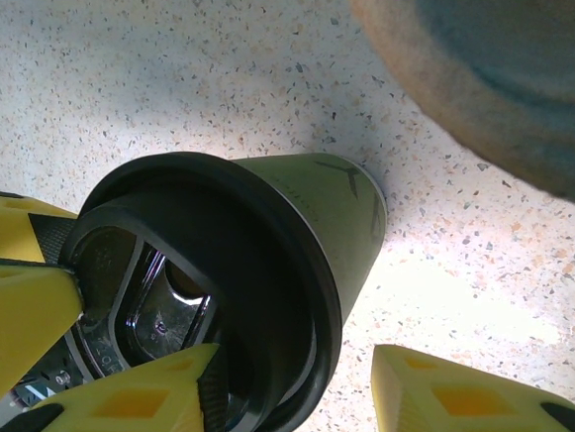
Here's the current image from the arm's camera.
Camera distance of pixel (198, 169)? The depth is 0.096 m.
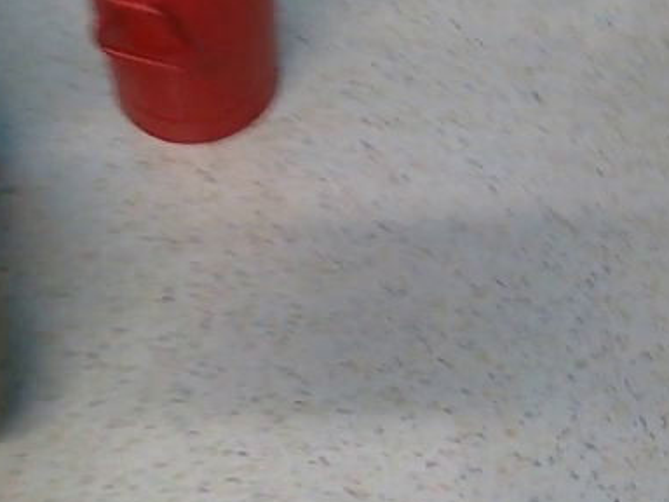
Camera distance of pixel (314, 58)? The depth is 0.398 m.
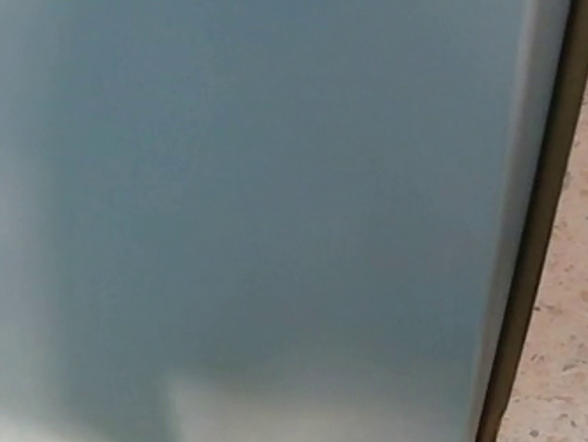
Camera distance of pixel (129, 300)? The depth is 0.096 m.
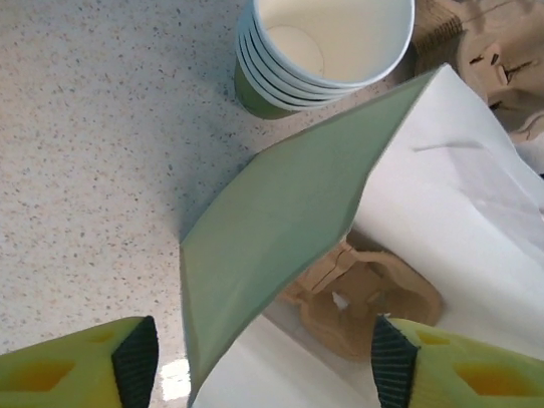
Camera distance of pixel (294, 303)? The depth is 0.355 m.
